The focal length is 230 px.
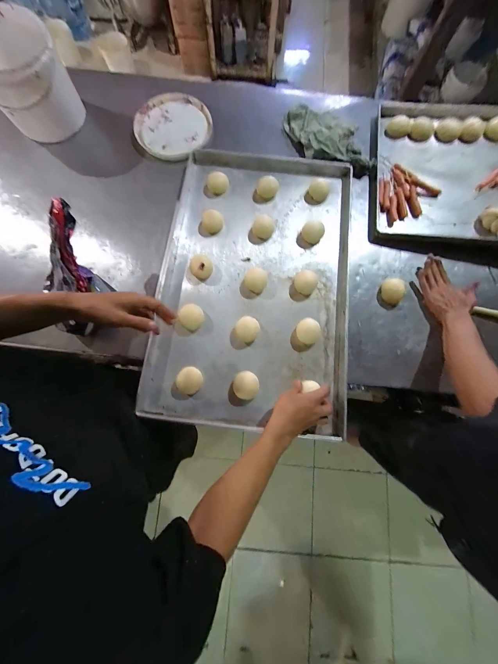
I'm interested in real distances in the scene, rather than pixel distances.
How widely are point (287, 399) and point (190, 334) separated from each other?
0.265 metres

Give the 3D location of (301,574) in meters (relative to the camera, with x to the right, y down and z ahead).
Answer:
(0.259, 1.185, 1.136)

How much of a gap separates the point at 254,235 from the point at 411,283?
434 millimetres

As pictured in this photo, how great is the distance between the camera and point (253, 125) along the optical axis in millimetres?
771

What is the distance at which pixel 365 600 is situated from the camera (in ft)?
3.284

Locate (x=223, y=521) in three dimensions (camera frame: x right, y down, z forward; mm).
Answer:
(-36, 259, 318)

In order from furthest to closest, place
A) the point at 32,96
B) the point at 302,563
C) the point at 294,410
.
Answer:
the point at 302,563 → the point at 32,96 → the point at 294,410

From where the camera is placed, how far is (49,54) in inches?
21.60

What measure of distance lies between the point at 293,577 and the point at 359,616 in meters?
0.291

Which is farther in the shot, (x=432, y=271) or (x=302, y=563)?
(x=302, y=563)

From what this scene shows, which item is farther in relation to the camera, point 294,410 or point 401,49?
point 401,49

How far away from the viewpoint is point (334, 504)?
138.1 centimetres

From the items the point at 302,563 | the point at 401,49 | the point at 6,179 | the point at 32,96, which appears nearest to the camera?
the point at 32,96

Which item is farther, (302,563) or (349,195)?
(302,563)

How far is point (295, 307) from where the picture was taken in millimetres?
575

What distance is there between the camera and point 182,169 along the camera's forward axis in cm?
67.7

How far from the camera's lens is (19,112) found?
59.9 centimetres

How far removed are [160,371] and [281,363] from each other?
278 mm

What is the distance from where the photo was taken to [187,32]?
5.400 feet

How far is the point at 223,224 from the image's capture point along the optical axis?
0.615m

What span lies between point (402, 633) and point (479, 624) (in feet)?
0.954

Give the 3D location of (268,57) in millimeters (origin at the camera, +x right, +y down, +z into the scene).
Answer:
(148, -2102, 1783)

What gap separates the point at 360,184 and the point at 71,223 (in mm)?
726
